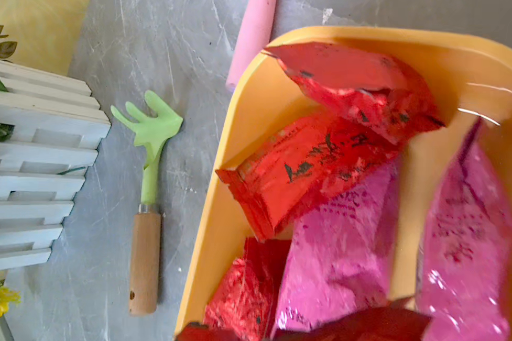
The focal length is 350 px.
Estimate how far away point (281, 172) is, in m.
0.19
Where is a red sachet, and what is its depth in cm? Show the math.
Pixel: (362, 84)
Edges: (340, 115), (372, 52)
Size in pixels = sqrt((372 - 340)**2 + (115 - 52)**2) = 71 px
True size ~ 2.9 cm
Depth = focal length * true size / size in pixels = 350 * 2.9 / 71 = 14.3 cm
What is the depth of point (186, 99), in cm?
33.1
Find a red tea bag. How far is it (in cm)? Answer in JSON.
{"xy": [240, 309], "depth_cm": 20.7}
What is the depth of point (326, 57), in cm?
15.1
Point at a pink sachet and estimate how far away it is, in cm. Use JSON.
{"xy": [464, 259], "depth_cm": 13.9}
